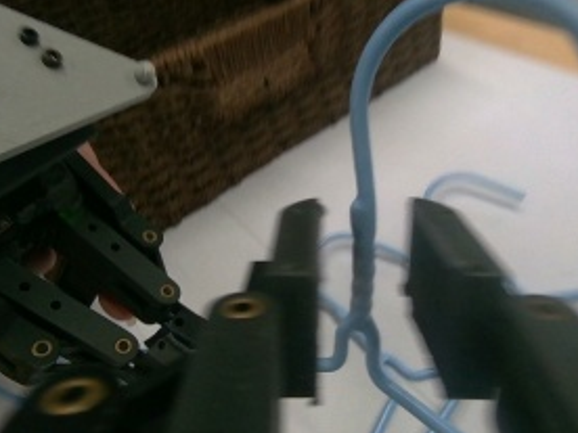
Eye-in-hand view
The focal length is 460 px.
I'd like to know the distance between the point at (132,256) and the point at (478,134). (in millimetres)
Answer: Around 272 millimetres
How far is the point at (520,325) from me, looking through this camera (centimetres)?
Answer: Around 6.5 centimetres
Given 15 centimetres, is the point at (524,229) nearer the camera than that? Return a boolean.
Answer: False
